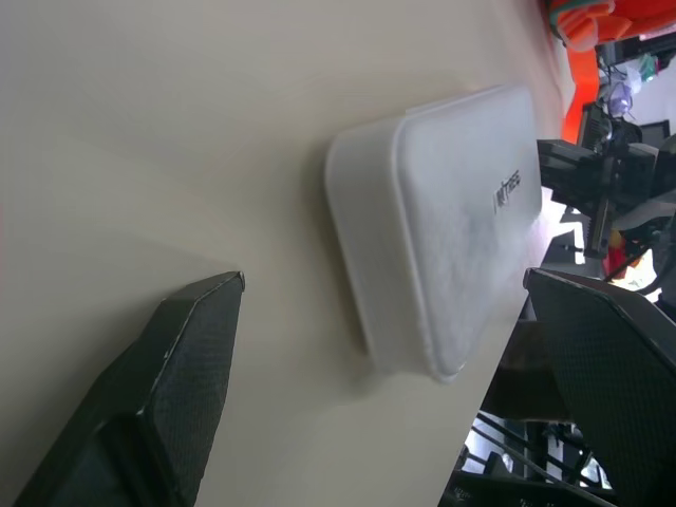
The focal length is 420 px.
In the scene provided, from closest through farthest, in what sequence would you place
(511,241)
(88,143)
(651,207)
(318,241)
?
(88,143) → (318,241) → (511,241) → (651,207)

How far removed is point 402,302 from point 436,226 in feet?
0.074

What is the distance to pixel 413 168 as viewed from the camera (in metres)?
0.100

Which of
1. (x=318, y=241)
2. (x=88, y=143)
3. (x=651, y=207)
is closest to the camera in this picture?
(x=88, y=143)

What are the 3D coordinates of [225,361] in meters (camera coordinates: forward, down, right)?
(0.082, 0.021, -0.022)

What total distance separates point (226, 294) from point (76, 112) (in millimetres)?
43

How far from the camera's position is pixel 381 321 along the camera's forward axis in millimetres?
121

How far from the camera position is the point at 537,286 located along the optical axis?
0.096 metres

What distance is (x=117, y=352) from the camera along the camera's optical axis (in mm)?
81

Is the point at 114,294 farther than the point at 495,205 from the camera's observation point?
No

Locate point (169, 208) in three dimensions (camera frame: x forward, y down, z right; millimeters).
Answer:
(88, -10, -36)

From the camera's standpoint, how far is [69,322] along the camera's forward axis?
0.074 metres

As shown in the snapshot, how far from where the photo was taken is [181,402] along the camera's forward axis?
0.064 meters

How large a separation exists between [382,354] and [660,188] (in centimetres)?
28.1

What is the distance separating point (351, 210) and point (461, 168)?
0.039m

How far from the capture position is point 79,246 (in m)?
0.075

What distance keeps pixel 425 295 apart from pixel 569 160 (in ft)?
0.878

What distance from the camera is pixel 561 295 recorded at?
0.086m

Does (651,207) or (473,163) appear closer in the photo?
(473,163)

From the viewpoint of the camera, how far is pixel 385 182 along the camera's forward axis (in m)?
0.100

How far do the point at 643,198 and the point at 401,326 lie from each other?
0.278 m

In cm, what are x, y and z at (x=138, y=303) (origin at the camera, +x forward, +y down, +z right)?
(8.4, 1.0, -4.0)

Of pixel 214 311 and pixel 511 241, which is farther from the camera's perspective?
pixel 511 241
